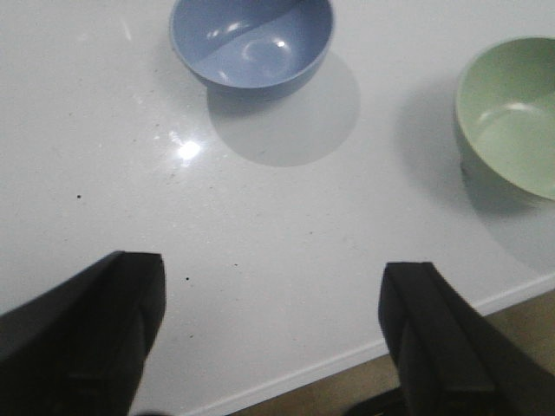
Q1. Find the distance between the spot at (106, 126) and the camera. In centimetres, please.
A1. Roughly 37.7 cm from the viewpoint.

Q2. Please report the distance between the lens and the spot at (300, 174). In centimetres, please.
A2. That's 34.7 cm.

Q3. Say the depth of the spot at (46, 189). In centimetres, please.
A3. I'd say 35.7 cm.

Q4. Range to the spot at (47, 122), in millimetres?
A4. 383 mm, roughly.

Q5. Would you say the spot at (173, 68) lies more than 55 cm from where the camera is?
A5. No

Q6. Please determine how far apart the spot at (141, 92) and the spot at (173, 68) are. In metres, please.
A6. Somewhere around 0.037 m.

